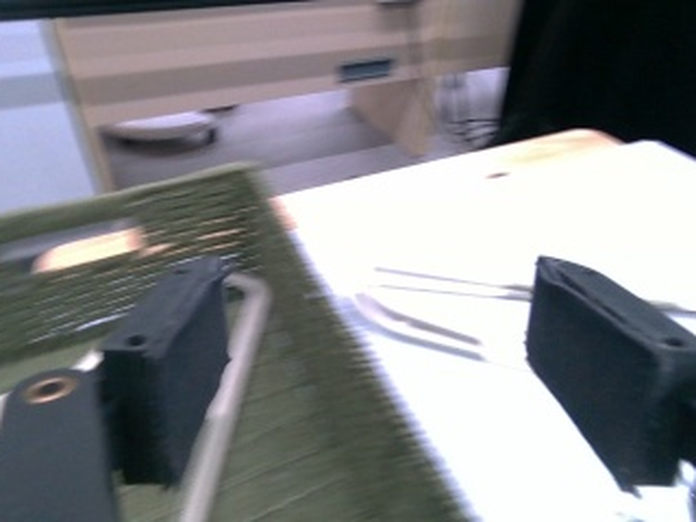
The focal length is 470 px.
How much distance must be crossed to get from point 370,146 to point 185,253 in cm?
169.4

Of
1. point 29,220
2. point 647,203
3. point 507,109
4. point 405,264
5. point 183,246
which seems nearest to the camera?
point 29,220

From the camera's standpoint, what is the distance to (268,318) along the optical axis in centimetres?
37.5

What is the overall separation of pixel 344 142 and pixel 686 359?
1.98 m

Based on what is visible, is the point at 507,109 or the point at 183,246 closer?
the point at 183,246

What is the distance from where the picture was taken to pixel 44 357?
0.33 meters

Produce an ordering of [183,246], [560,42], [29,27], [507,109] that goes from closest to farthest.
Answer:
[183,246], [29,27], [560,42], [507,109]

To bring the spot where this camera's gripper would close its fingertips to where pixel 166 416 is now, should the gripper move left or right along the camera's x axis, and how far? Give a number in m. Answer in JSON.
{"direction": "left", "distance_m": 0.032}

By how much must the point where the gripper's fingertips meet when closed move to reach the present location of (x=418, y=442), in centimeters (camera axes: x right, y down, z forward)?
(2.2, 6.2, 6.8)

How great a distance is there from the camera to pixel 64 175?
128.4 cm

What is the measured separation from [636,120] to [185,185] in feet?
4.24

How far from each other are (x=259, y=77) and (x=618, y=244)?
1.22 m

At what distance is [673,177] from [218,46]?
116.9 cm

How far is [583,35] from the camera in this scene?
52.44 inches

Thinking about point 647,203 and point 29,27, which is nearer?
point 647,203

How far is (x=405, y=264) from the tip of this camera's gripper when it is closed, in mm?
341

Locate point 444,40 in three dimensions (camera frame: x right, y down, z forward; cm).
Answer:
(33.6, -77.2, 165.7)

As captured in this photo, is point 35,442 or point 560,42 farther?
point 560,42

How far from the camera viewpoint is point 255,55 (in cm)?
139.0

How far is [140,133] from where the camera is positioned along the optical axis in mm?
1759

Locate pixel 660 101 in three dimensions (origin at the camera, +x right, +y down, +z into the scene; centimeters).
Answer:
(76.0, -39.0, 117.4)

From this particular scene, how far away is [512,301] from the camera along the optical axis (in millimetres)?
421

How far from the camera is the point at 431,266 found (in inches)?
17.71

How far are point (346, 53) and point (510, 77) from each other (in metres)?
0.52

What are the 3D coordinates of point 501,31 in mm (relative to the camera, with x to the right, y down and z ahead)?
(561, -843, 1748)

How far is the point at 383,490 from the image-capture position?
223mm

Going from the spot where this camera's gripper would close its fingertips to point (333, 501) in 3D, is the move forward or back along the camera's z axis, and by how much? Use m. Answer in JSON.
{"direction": "forward", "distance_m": 0.160}
